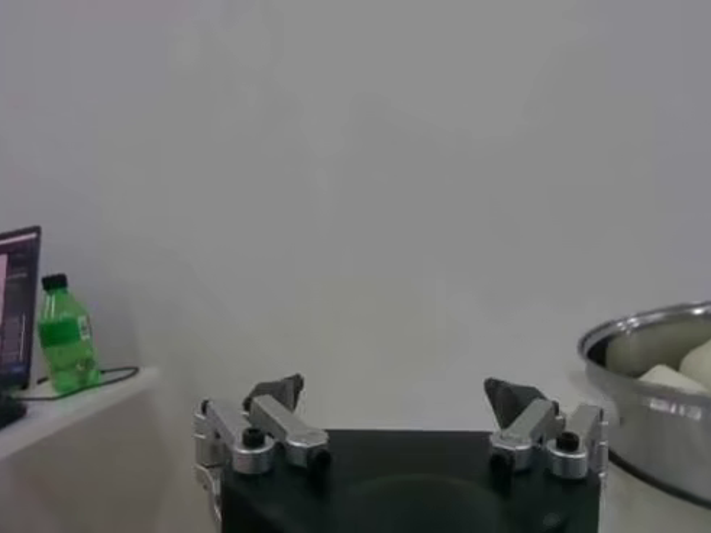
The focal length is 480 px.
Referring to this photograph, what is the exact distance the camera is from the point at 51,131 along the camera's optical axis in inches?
35.10

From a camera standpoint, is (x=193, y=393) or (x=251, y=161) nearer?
(x=251, y=161)

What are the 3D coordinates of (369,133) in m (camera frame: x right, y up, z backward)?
(0.023, 0.202, -0.729)

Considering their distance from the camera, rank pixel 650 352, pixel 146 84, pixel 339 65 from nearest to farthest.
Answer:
1. pixel 650 352
2. pixel 339 65
3. pixel 146 84

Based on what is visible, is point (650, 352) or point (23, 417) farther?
point (23, 417)

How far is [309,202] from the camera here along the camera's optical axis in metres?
0.770

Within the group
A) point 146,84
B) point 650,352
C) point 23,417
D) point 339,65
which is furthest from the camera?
point 146,84

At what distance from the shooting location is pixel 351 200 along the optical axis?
2.462 ft

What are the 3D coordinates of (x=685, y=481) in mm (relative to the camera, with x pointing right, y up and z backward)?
(217, -141, -299)

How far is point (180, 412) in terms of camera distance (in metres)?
0.896

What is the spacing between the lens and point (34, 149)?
35.75 inches

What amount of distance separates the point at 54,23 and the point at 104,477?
0.857 metres

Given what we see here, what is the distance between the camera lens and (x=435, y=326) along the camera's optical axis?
2.419ft

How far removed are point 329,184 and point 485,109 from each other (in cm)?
26.1

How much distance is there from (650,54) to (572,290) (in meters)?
0.330

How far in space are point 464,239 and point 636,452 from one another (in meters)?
0.418

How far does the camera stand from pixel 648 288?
64.4 centimetres

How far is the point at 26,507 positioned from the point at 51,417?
65.8 centimetres

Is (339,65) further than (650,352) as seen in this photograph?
Yes

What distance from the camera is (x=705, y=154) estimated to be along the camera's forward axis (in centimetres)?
60.1

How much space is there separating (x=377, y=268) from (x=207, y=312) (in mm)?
319

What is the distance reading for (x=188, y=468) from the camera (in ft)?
2.988

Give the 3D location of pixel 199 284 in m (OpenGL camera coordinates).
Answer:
(-0.273, -0.032, -0.847)
